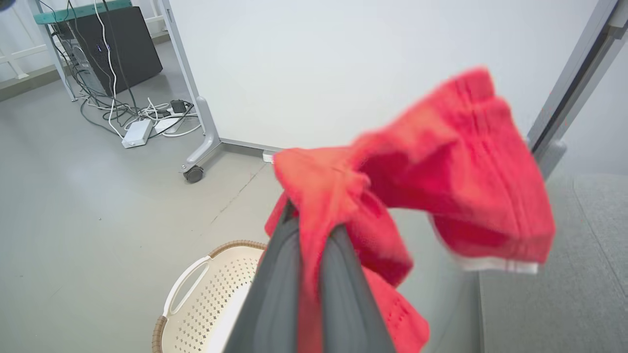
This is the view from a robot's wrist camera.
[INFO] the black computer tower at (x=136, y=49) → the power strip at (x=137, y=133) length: 102.8 centimeters.
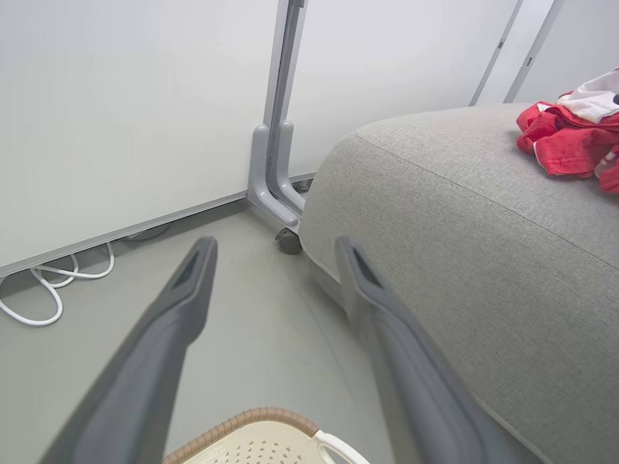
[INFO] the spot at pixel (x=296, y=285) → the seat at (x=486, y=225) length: 39.4 centimeters.
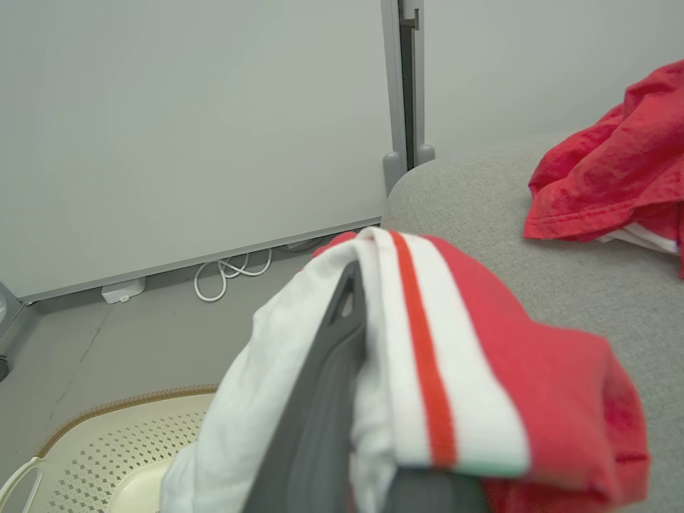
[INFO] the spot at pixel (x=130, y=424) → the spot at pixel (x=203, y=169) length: 47.1 centimeters.
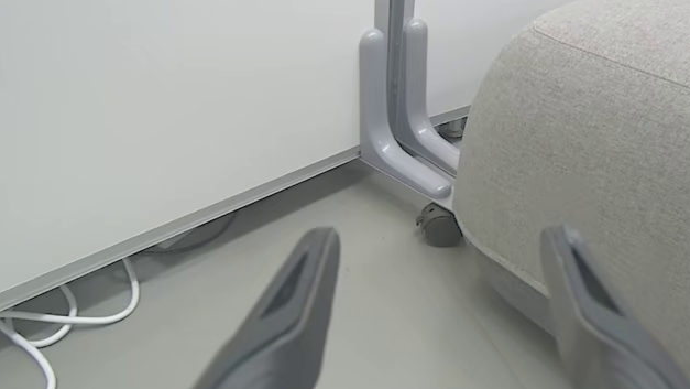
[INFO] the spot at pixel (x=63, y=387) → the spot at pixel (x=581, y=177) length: 52.4 centimeters.
